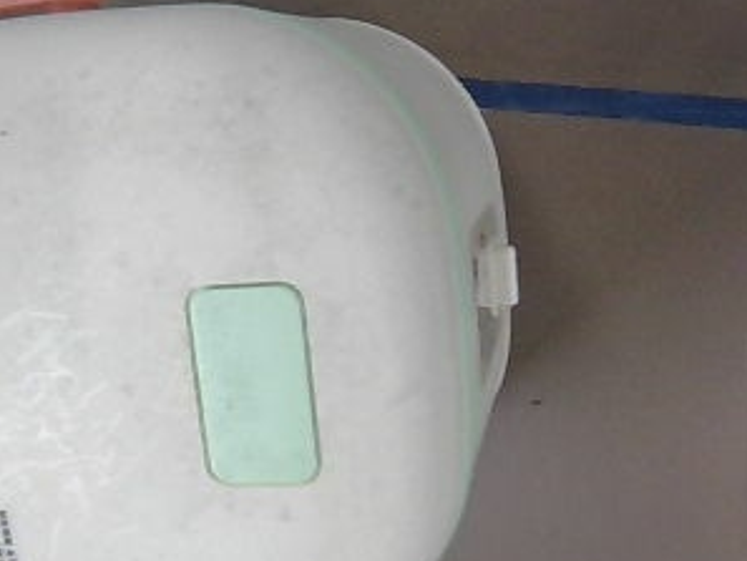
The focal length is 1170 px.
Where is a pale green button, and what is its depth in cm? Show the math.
Position in the image: (250, 330)
Endpoints: (243, 286), (265, 483)
Size in the image = sqrt((265 - 243)**2 + (483 - 286)**2) = 198 px
Actual size ~ 4.4 cm
Distance = focal length * actual size / size in the image = 1170 * 4.4 / 198 = 26.0 cm
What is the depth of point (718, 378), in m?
0.406
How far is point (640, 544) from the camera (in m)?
0.427
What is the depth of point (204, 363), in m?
0.252
